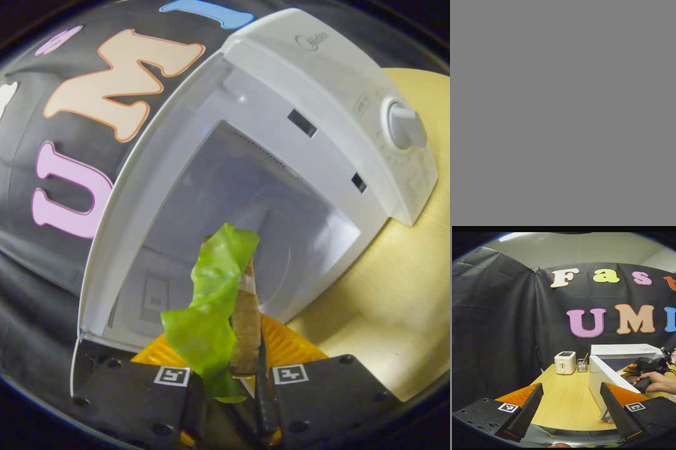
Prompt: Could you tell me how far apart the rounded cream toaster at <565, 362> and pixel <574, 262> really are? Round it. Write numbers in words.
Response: one hundred two centimetres

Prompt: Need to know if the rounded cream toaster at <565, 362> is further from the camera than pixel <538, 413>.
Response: yes

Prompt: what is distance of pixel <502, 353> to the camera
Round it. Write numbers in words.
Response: seventy centimetres

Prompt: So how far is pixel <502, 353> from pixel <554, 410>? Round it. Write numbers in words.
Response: fifty-five centimetres

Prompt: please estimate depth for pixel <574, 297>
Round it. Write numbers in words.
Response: eighty-seven centimetres

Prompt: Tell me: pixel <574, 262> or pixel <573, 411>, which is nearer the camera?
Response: pixel <573, 411>

